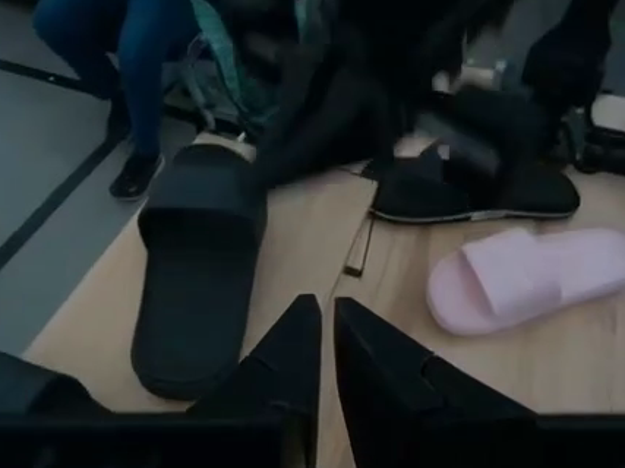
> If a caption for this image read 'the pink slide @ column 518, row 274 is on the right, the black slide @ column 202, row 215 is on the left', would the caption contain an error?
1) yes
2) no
2
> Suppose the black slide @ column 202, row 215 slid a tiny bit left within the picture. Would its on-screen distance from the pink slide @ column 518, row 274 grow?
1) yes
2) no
1
